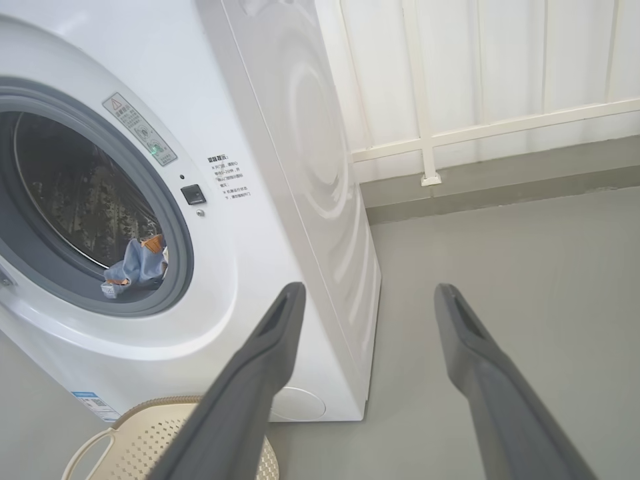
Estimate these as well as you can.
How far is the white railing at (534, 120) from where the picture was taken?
I'd say 94.7 centimeters.

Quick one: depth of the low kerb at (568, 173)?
Close to 90.9 centimeters.

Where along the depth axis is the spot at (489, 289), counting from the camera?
Approximately 69.7 centimeters.

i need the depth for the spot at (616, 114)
Around 94.6 centimeters.

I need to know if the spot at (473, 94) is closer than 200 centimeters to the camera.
yes

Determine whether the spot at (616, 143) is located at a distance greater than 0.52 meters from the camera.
yes

